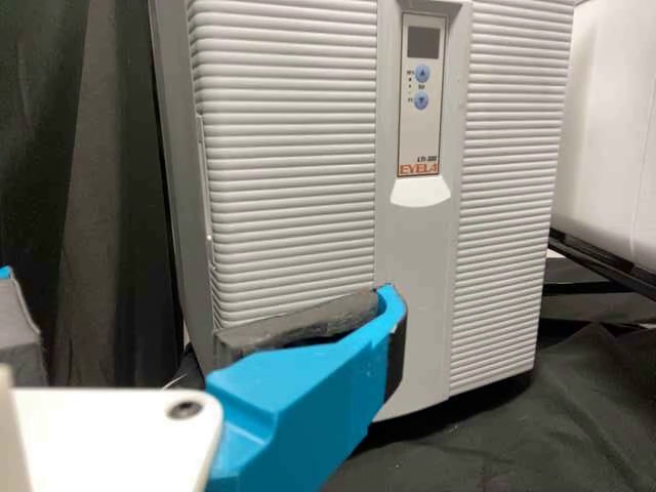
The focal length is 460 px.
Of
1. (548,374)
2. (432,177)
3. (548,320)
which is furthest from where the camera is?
(548,320)

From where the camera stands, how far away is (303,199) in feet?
1.080

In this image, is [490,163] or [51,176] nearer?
[490,163]

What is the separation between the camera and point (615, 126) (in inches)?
16.10

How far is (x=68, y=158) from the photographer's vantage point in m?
0.536

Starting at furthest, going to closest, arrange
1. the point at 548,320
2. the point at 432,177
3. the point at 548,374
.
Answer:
the point at 548,320
the point at 548,374
the point at 432,177

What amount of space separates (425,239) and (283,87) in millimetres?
165

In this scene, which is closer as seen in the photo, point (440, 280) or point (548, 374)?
point (440, 280)

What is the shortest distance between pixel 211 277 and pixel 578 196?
362mm

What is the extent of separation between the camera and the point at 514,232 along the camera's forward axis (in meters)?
0.420

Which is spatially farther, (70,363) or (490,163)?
(70,363)

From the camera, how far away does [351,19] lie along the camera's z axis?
1.028 ft

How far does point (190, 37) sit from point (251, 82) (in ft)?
0.157

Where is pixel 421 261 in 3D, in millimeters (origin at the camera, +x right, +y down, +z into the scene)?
(80, 16, 381)

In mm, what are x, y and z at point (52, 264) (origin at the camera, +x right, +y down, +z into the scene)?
(-326, 27, 556)

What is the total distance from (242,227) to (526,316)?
30.0cm

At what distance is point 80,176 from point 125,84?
120 millimetres

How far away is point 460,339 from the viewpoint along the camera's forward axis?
0.422m

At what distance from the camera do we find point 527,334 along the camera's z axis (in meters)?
0.461

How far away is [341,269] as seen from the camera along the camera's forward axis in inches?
13.90

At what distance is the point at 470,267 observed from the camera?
15.99 inches

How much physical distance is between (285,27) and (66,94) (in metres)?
0.347

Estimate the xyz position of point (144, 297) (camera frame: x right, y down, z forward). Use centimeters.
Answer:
(-23.2, 7.1, 59.3)
